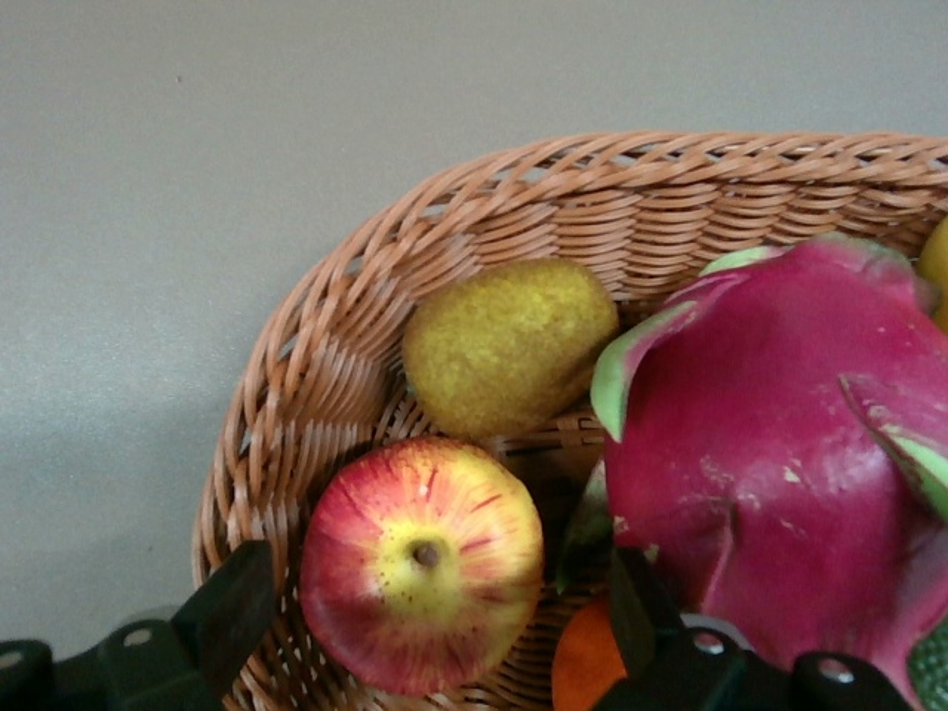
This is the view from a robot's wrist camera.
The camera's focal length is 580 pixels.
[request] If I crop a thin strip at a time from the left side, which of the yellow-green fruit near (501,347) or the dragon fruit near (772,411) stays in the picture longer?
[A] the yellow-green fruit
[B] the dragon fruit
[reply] B
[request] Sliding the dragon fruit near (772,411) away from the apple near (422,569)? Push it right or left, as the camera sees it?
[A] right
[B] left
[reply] A
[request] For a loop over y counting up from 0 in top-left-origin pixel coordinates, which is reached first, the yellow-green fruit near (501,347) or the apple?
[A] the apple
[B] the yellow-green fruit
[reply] B
